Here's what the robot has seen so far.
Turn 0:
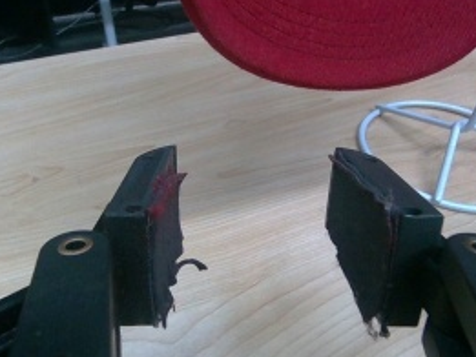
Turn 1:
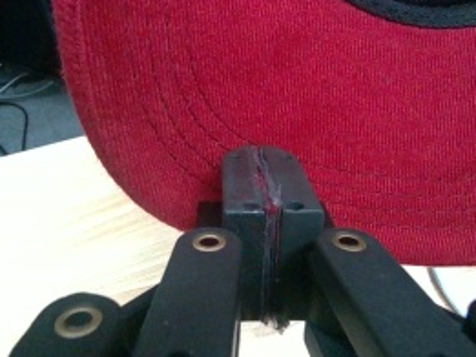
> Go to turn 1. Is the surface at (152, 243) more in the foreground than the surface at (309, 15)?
no
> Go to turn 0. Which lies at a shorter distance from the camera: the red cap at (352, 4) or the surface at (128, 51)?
the red cap at (352, 4)
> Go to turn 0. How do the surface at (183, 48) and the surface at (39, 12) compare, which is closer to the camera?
the surface at (183, 48)
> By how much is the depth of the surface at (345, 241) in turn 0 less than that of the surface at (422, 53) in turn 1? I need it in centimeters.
2.9 centimeters
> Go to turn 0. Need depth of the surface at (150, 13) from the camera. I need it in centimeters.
approximately 198.6 centimeters
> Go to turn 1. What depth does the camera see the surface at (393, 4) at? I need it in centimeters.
approximately 12.2 centimeters
